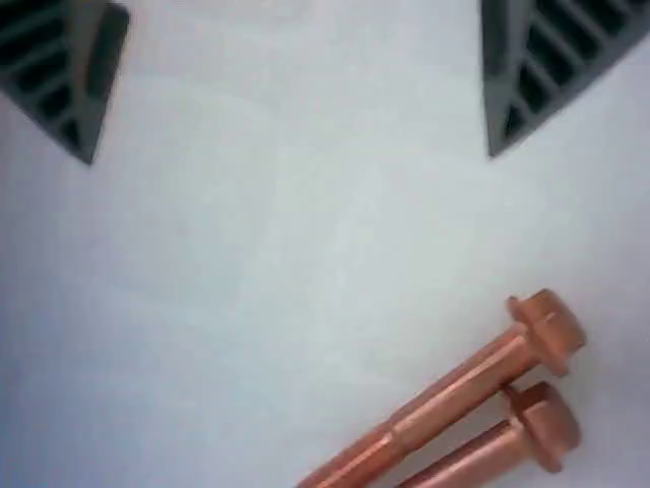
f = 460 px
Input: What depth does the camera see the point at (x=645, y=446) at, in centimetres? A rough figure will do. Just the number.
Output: 25
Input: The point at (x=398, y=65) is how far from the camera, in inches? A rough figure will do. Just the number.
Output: 9
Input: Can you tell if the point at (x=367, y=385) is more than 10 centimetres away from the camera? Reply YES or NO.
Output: YES.
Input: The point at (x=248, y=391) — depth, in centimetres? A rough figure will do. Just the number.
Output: 22
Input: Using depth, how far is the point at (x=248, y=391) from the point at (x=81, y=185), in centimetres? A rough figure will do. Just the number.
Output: 12
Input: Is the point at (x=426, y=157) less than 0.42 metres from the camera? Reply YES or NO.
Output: YES.
